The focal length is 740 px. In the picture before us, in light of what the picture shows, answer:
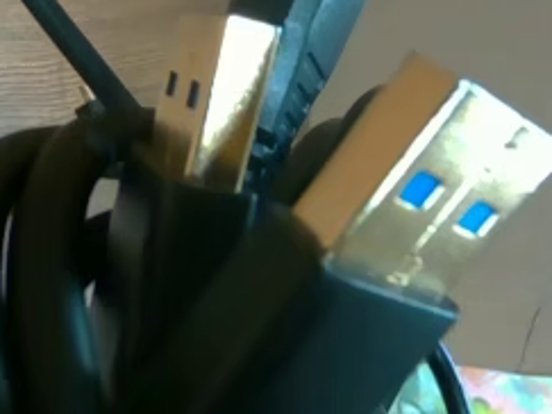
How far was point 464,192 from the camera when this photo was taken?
0.275 feet

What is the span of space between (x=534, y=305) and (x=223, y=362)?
0.839 meters

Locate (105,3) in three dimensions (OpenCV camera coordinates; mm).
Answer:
(-110, -132, 459)

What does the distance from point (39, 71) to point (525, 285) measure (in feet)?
2.067

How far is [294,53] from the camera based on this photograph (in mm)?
100

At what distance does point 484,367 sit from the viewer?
2.970 ft

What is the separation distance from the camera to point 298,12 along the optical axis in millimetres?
101

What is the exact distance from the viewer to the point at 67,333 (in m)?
0.071

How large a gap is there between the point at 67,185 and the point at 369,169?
34 millimetres

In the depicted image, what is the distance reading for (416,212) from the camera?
0.083 metres

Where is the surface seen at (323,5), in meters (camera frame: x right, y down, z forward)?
(0.006, -0.028, 0.104)

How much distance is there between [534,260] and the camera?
0.851 meters

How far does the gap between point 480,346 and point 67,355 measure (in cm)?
87.5

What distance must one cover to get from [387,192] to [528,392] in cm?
87.6

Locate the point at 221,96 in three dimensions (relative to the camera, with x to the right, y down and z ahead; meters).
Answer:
(-0.007, -0.014, 0.091)

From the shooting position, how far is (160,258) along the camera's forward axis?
8.7 cm

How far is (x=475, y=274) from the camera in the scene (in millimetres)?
874

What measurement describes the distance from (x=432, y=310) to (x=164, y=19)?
0.487 metres
